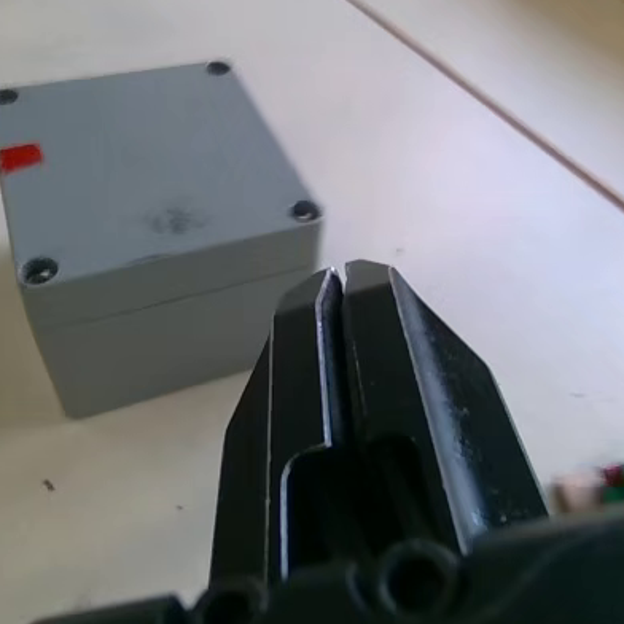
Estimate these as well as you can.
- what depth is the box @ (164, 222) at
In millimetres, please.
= 133
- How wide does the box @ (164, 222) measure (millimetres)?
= 63
